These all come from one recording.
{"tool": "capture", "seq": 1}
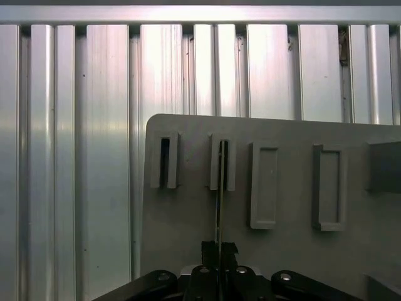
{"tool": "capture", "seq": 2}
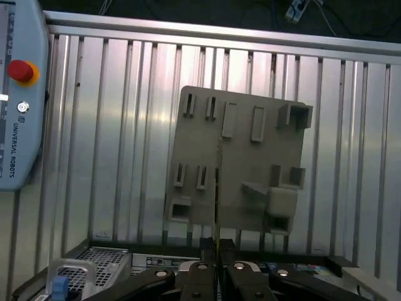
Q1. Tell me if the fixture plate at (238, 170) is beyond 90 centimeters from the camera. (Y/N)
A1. N

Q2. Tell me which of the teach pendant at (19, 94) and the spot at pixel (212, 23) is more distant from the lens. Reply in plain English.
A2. That's the spot at pixel (212, 23).

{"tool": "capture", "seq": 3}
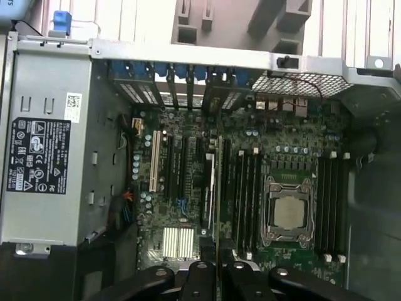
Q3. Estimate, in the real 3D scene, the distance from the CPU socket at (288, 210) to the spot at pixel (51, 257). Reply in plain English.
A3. They're about 29.5 centimeters apart.

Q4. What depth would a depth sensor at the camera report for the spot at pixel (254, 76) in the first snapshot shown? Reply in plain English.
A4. Roughly 18.5 centimeters.

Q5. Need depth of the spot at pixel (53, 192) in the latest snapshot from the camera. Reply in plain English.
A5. Maybe 21.2 centimeters.

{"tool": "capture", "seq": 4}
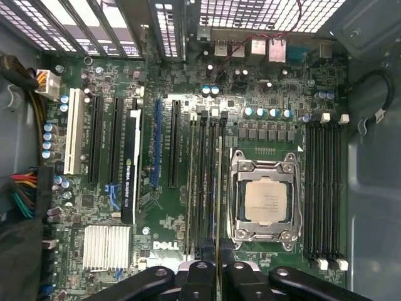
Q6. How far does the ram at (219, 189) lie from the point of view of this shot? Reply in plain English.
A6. 24.6 centimeters, roughly.

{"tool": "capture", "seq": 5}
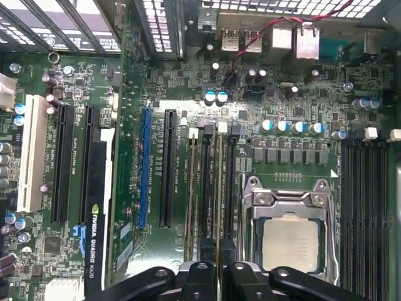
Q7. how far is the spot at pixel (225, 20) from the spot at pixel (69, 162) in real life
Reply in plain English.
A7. ~15.7 centimeters

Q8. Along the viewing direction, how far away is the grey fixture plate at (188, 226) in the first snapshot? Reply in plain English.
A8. That's 17.2 centimeters.

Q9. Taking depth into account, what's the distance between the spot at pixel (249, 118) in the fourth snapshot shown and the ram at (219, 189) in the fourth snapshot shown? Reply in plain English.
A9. Straight line: 8.2 centimeters.

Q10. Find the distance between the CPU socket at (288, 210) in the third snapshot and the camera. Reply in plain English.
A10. The depth is 35.8 centimeters.

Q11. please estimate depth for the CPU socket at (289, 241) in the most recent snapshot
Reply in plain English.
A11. Maybe 18.9 centimeters.

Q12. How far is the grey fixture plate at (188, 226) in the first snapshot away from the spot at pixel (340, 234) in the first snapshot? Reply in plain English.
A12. Somewhere around 10.9 centimeters.

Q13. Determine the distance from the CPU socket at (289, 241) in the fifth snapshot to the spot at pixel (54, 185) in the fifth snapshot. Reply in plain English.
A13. Roughly 18.4 centimeters.

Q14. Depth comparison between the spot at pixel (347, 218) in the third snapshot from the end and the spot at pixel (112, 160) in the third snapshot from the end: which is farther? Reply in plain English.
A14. My answer is the spot at pixel (347, 218) in the third snapshot from the end.

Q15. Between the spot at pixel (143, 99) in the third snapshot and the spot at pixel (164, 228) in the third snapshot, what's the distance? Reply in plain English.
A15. Somewhere around 18.1 centimeters.

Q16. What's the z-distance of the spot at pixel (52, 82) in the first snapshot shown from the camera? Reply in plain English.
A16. 18.2 centimeters.

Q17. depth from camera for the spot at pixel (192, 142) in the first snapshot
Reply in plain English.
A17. 17.3 centimeters.

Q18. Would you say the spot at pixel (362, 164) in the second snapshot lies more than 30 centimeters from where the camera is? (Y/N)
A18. Y

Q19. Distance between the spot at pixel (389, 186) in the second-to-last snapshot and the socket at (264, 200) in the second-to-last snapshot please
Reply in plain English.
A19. Somewhere around 10.8 centimeters.

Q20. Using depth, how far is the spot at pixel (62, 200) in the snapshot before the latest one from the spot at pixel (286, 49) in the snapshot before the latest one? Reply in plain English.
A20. 27.9 centimeters

